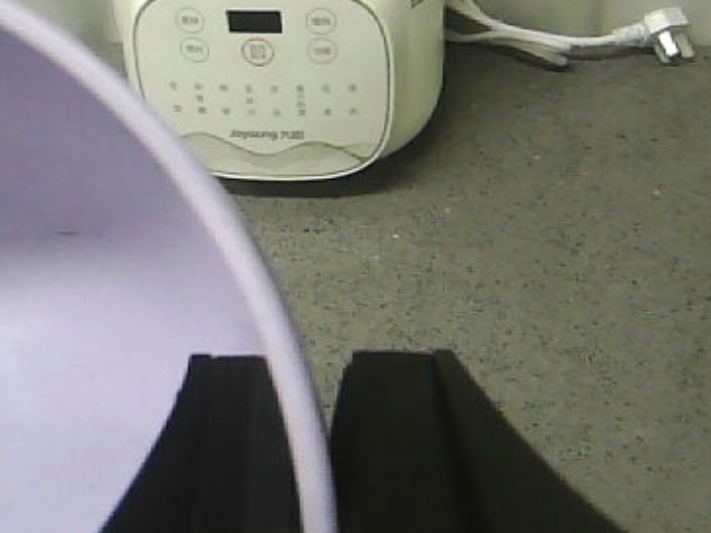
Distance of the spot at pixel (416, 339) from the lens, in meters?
0.523 m

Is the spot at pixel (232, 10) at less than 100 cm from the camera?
yes

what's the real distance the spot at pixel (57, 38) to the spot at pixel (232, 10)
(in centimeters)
41.9 cm

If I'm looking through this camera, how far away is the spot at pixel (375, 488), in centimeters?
9.0 cm

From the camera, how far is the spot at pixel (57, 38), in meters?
0.110 m

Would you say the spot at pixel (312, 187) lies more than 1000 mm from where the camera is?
no

